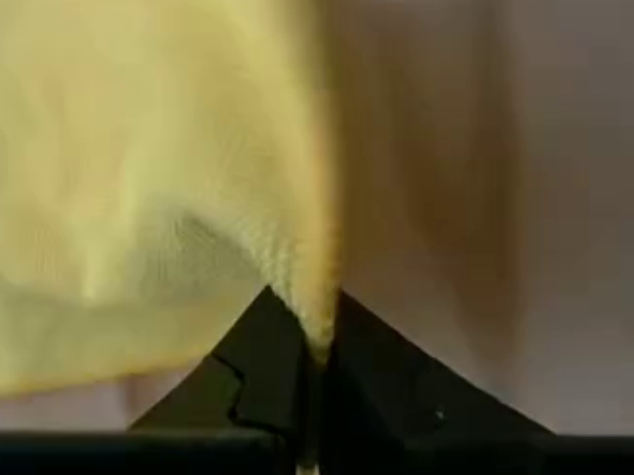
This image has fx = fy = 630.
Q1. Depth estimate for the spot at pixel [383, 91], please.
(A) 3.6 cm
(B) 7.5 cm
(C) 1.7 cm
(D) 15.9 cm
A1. D

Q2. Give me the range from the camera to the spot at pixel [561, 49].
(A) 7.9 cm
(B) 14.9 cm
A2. B

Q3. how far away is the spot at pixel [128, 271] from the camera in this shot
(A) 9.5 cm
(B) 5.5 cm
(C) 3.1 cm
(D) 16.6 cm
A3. D

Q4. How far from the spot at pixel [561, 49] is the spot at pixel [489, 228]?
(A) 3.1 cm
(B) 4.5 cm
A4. B

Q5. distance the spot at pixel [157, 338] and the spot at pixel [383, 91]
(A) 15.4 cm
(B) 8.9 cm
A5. B

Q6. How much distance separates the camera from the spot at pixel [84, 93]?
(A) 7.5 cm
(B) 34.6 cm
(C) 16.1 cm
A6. C

